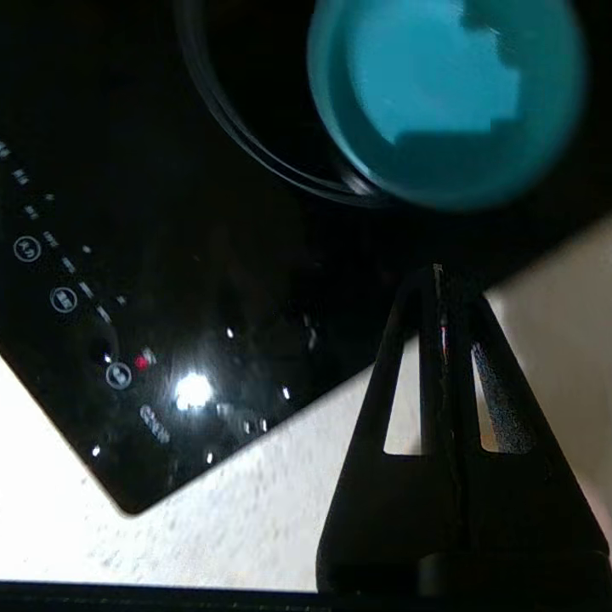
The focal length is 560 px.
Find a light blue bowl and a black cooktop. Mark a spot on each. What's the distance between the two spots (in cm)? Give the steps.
Light blue bowl: pixel (446, 94), depth: about 27.8 cm
Black cooktop: pixel (93, 212), depth: about 27.4 cm
Gap in the image plane: about 18.6 cm
Depth gap = 27.8 - 27.4 = 0.4 cm
Straight-line distance = sqrt(gap in the image plane^2 + depth gap^2) = sqrt(18.6^2 + 0.4^2) = 18.6 cm
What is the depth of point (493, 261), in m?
0.300
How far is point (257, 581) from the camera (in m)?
0.309
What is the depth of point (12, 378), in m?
0.283
